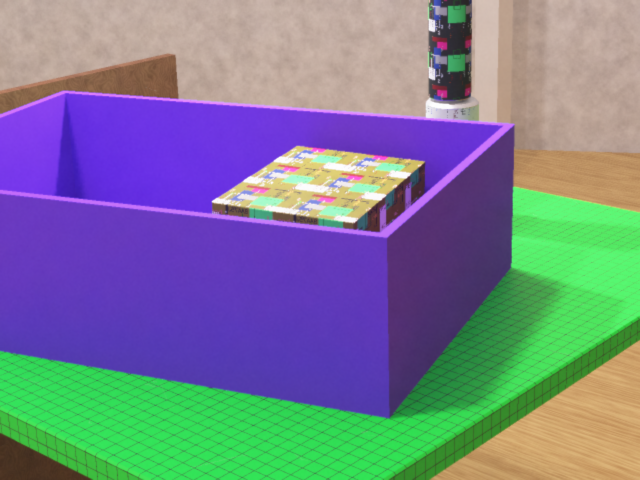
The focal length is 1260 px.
From the camera, the point at 426,58 is more distant than the point at 165,237 by 3.7 m.
From the camera, the point at 353,183 is more distant than the point at 414,351 by 0.2 m.
From the camera, the point at 236,210 is more distant than the point at 336,249 by 0.2 m.
The camera depth at the point at 159,132 is 1.6 m.
The 3D distance between the point at 426,58 and the point at 165,237 comes to 3.8 m.
The distance of the point at 353,183 from the point at 336,249 is about 0.3 m.
